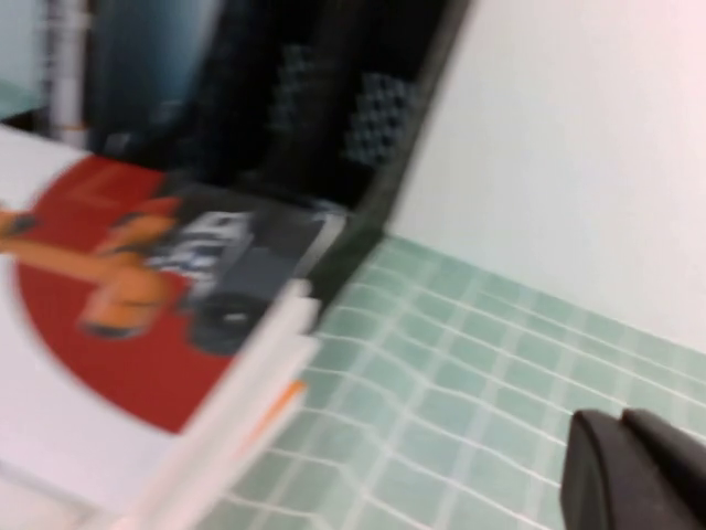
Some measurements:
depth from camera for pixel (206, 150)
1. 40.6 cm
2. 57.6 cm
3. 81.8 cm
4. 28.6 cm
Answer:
2. 57.6 cm
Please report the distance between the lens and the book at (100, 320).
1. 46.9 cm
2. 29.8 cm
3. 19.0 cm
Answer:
2. 29.8 cm
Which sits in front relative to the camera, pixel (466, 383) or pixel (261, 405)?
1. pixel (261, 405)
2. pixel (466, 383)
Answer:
1. pixel (261, 405)
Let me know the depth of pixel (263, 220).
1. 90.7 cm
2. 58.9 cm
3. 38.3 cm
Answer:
3. 38.3 cm
